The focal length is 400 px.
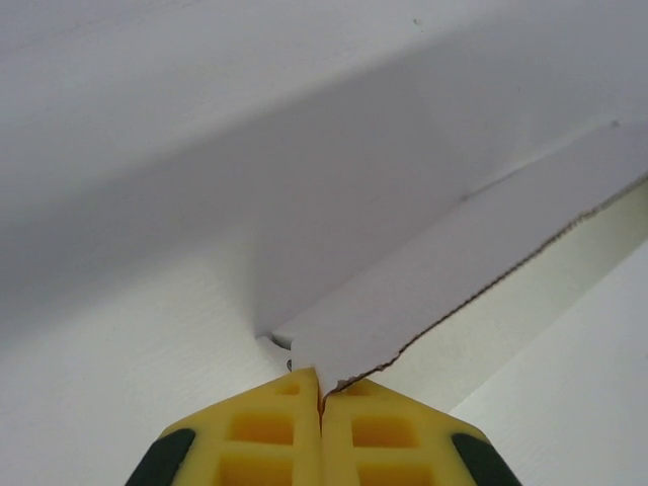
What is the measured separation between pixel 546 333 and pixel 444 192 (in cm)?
11.2

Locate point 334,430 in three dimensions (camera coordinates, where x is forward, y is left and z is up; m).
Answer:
(0.065, -0.002, -0.031)

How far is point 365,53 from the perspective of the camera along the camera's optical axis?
0.785 feet

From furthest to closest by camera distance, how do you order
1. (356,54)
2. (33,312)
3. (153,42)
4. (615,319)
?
(615,319) → (356,54) → (153,42) → (33,312)

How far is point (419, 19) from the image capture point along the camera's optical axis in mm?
253

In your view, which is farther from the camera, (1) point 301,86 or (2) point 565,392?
(2) point 565,392

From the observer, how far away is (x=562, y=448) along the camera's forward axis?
0.807 feet

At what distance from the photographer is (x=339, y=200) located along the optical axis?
0.225 meters

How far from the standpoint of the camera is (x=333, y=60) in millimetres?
233

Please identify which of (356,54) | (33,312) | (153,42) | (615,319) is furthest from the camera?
(615,319)

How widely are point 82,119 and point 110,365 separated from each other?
0.119 m

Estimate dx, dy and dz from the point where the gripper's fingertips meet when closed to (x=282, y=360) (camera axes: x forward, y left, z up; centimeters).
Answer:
(11.4, 2.2, -2.7)

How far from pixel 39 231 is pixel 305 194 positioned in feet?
0.425

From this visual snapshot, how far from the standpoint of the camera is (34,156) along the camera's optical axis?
0.610ft

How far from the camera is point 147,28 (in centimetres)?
20.6

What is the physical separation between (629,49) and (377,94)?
8.62 inches

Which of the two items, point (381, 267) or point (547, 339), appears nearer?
point (381, 267)

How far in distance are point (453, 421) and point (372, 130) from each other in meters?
0.194

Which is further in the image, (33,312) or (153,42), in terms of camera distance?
(153,42)

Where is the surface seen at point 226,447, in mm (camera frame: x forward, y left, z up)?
(60, 14, -31)

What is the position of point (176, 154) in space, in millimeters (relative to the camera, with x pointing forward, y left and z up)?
(204, 74, 46)

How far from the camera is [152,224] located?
0.197 m

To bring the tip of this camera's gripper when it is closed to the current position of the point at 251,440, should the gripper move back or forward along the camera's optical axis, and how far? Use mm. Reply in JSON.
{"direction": "back", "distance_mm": 21}

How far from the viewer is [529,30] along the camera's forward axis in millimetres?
276

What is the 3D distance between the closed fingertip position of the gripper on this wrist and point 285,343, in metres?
0.117

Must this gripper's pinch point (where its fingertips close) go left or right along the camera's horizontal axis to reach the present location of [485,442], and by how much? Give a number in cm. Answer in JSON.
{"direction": "right", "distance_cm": 2.3}

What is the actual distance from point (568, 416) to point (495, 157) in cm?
17.2
